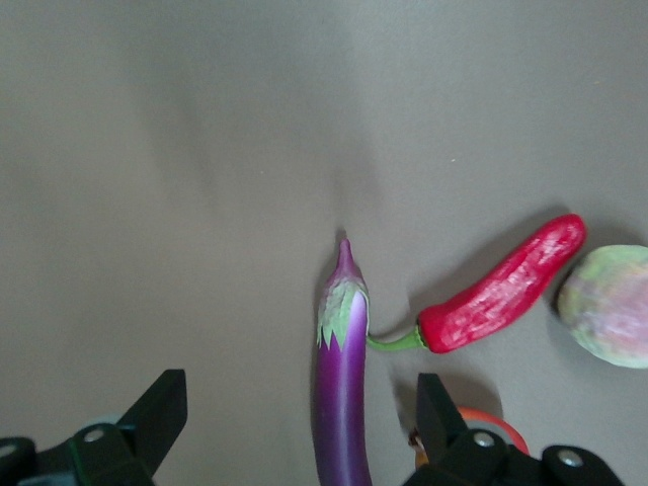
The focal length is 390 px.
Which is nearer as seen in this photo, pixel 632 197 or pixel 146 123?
pixel 632 197

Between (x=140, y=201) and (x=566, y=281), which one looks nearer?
(x=566, y=281)

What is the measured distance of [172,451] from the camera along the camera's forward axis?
1.156 feet

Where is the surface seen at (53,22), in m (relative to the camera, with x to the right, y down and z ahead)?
(-0.214, -0.175, 0.305)

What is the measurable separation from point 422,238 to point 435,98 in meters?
0.101

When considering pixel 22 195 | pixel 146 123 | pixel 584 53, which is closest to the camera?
pixel 584 53

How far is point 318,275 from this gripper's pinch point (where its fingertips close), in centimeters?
15.1

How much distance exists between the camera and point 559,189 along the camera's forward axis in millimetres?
277

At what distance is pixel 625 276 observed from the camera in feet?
0.763

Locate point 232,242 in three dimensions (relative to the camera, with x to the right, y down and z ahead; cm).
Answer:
(-7.6, -0.4, 31.4)

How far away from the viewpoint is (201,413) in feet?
1.124

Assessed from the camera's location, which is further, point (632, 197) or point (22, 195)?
point (22, 195)

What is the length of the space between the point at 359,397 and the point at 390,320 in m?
0.062

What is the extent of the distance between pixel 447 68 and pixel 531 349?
0.217 metres

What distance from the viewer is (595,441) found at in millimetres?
301

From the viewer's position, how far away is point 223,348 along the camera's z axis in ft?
1.083

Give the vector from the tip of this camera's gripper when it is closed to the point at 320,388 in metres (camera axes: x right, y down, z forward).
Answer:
(0.005, 0.040, 0.121)

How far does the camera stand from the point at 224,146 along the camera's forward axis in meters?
0.303

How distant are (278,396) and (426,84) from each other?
0.271 m

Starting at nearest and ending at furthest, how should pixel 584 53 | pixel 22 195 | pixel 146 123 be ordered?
pixel 584 53 → pixel 146 123 → pixel 22 195

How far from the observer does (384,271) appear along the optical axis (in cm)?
30.3

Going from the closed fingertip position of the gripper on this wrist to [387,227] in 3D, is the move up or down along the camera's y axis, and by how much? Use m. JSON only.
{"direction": "up", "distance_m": 0.077}

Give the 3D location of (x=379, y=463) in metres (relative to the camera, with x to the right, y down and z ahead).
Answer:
(0.044, 0.182, 0.328)

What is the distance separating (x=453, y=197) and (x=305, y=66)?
145mm

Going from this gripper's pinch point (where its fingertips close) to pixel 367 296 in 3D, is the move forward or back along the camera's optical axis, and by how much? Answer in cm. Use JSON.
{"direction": "forward", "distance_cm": 11.6}

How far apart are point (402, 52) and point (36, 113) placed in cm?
29.5

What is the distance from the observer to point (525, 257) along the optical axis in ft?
0.878
